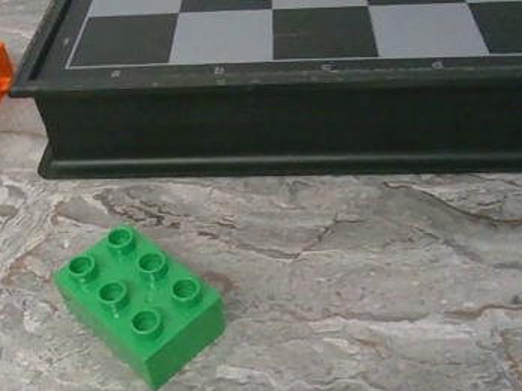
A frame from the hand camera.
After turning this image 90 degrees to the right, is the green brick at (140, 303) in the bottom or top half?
top
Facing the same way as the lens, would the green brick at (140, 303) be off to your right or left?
left
